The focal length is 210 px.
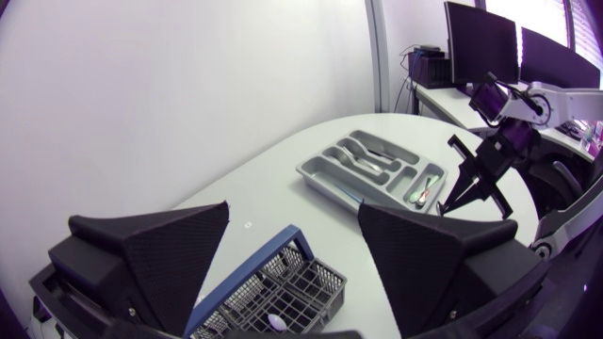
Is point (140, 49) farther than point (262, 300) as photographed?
Yes

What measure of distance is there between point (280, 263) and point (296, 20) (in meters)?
0.842

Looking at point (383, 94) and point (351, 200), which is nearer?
point (351, 200)

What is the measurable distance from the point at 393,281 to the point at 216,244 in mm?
79

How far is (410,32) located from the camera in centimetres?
124.1

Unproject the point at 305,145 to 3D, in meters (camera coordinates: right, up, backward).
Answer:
(0.050, 0.031, -0.815)

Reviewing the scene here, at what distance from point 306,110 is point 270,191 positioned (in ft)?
1.478

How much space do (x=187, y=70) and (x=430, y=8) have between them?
2.045 meters

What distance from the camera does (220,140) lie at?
71.2 cm

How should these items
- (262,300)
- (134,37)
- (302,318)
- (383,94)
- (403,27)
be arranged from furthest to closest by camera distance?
(403,27)
(383,94)
(134,37)
(262,300)
(302,318)

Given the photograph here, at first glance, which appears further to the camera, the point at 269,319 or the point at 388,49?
the point at 388,49

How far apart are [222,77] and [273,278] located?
60.5 centimetres

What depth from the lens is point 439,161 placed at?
1.874 feet

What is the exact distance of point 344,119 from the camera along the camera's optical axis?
3.084 feet

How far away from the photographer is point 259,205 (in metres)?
0.589

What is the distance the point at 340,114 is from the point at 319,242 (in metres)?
0.789

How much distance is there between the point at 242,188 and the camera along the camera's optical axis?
669 mm

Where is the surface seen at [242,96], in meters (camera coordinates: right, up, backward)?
(-0.176, 0.201, -0.718)

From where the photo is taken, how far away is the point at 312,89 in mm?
922

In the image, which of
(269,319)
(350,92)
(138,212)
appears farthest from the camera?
(350,92)

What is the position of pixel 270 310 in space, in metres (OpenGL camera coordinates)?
(-0.030, -0.220, -0.240)

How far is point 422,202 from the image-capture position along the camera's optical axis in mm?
454

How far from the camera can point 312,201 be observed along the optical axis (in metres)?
0.563
